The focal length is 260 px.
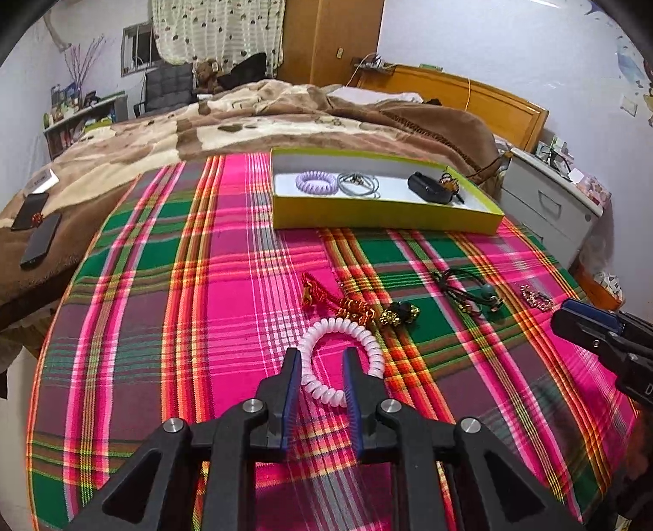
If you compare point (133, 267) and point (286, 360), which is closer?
point (286, 360)

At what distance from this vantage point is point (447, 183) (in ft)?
1.112

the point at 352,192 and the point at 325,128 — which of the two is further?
the point at 325,128

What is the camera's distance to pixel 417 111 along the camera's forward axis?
2.899 feet

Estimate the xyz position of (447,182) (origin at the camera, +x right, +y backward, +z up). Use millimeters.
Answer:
(183, -358, 130)

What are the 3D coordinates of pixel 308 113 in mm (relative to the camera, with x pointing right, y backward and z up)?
(-74, -993, 655)

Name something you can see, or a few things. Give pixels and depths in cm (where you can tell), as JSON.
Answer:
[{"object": "rhinestone clip", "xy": [536, 296], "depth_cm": 21.4}, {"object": "brown blanket", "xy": [241, 125], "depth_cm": 74.2}, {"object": "yellow-green box", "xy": [382, 218], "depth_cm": 25.0}, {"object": "purple spiral tie", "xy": [316, 181]}, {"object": "white spiral hair tie", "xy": [360, 334]}, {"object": "teal bead", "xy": [487, 291], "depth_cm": 19.8}]

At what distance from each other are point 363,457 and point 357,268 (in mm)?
158

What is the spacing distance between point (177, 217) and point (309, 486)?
26.0cm

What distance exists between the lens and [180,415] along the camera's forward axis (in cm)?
10.6

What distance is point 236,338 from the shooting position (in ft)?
0.487

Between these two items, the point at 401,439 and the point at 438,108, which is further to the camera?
the point at 438,108

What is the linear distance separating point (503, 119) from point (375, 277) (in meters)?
1.372

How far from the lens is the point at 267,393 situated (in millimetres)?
85

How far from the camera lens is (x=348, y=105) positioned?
119.2 centimetres

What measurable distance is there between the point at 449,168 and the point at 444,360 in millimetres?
338

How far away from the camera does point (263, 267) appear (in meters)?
0.198

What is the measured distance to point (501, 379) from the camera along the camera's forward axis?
0.141 m
